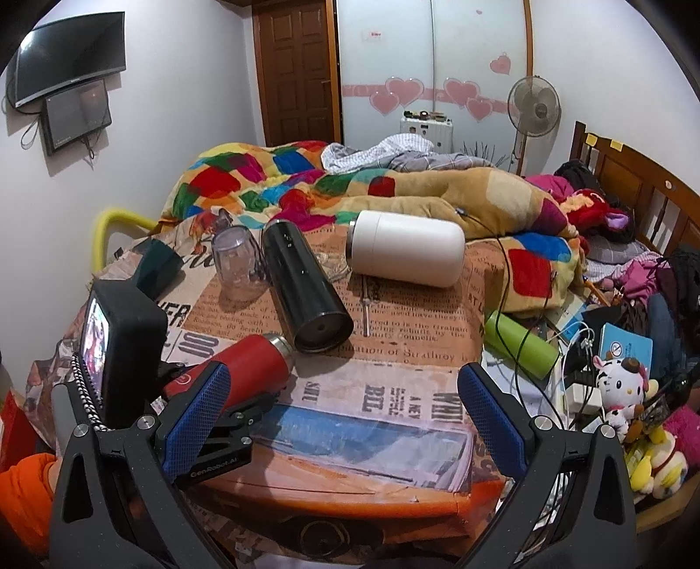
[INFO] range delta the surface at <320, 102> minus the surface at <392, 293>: 75.2 inches
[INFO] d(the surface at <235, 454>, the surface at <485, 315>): 18.7 inches
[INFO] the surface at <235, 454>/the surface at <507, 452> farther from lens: the surface at <235, 454>
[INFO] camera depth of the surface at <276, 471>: 7.8 inches
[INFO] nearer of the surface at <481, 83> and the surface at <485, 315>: the surface at <485, 315>
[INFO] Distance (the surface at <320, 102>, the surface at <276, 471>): 114.4 inches
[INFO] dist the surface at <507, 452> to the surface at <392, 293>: 11.0 inches
